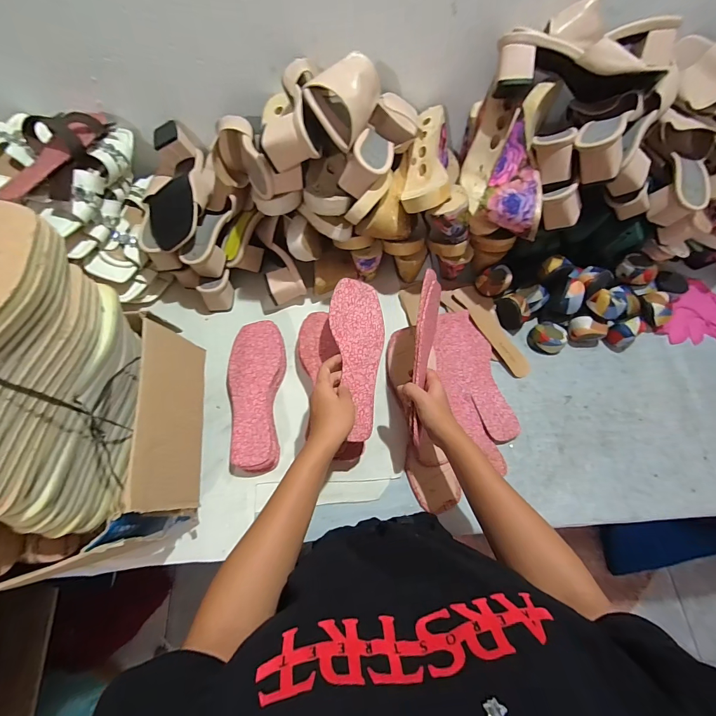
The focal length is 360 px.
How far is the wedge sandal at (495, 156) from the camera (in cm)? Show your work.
Endpoints: (491, 91), (491, 234)
True span ≈ 22.6 cm
Span in pixels = 234 - 91 = 143 px
Distance from the camera = focal length * true span / span in pixels = 360 * 22.6 / 143 = 56.9 cm
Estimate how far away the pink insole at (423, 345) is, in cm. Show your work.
Endpoints: (436, 274), (411, 433)
True span ≈ 23.5 cm
Span in pixels = sqrt((436 - 411)^2 + (433 - 274)^2) = 161 px
Distance from the camera = focal length * true span / span in pixels = 360 * 23.5 / 161 = 52.5 cm
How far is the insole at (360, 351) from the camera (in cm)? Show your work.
Endpoints: (343, 278), (368, 438)
True span ≈ 23.9 cm
Span in pixels = sqrt((368 - 343)^2 + (438 - 278)^2) = 162 px
Distance from the camera = focal length * true span / span in pixels = 360 * 23.9 / 162 = 53.1 cm
